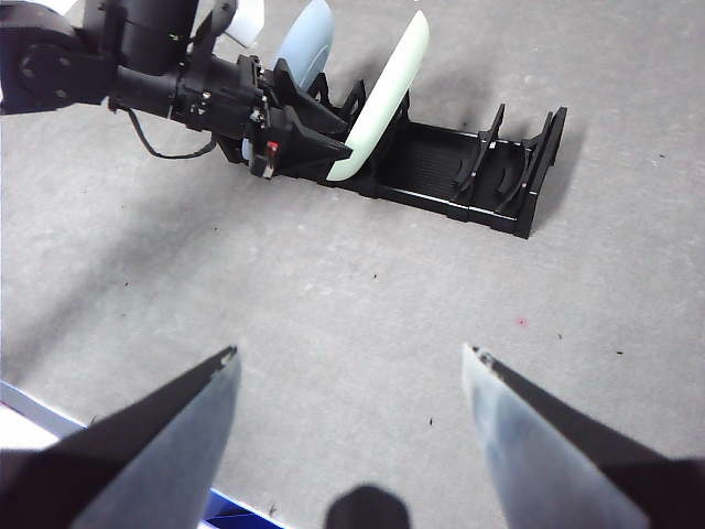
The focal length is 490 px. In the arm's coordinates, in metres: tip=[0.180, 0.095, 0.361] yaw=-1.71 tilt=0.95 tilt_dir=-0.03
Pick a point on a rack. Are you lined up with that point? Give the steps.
Rack: pixel (468, 182)
Where the gripper would land if lowered vertically: (418, 512)
Gap right in the image ≈ 0.075 m
Gap up in the image ≈ 0.318 m
Image right, in the arm's axes = (cos(yaw), sin(yaw)) = (cos(-1.71), sin(-1.71)) = (-0.139, -0.990)
Image up, in the arm's axes = (-sin(yaw), cos(yaw)) = (0.990, -0.139)
Move = gap right × image right + gap up × image up = 0.075 × (-0.139, -0.990) + 0.318 × (0.990, -0.139) = (0.304, -0.118) m
New position = tip + move = (0.180, 0.095) + (0.304, -0.118) = (0.484, -0.023) m
Length of the move = √(0.304² + (-0.118)²) = 0.326 m
Lined up (within 0.02 m)? 0.326 ≥ 0.02, so no
